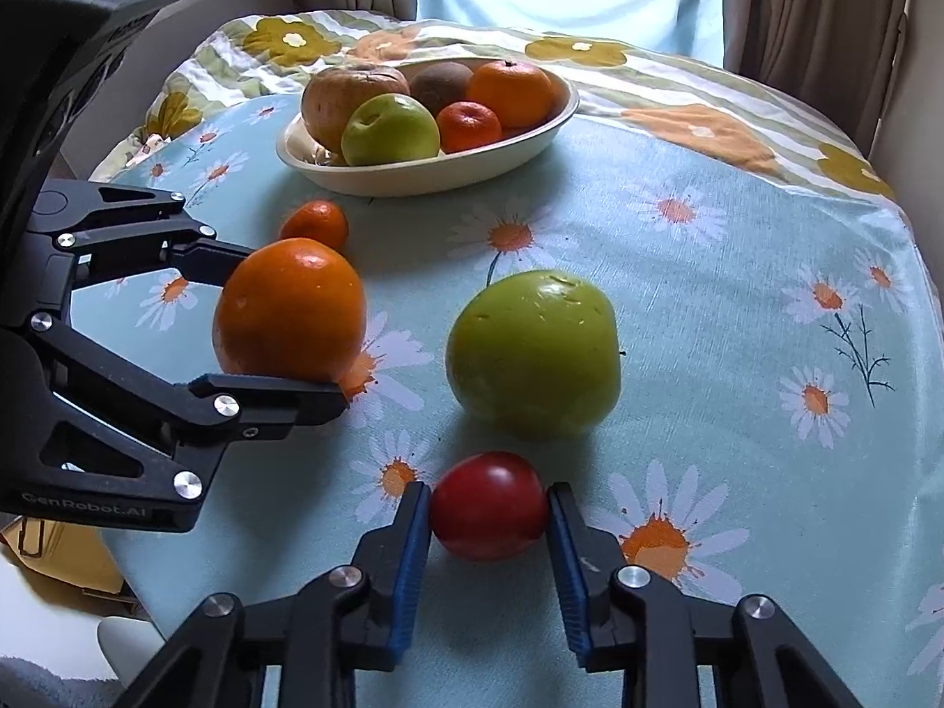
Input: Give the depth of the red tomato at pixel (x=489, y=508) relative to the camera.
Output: Somewhere near 10.8 cm.
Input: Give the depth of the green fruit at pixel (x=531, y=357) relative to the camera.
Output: Somewhere near 11.0 cm.
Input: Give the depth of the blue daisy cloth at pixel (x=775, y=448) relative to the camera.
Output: Somewhere near 13.6 cm.
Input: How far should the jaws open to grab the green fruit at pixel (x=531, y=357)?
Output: 5.0 cm or so.
